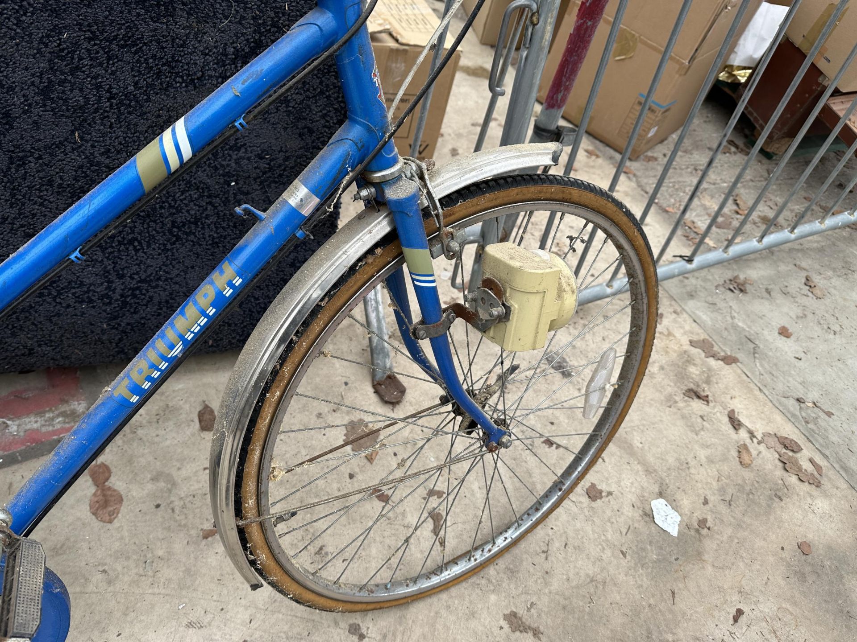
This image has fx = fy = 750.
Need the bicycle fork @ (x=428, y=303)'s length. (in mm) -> My estimate is 304 millimeters.
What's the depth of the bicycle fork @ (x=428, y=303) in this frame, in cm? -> 80.6 centimeters, roughly.
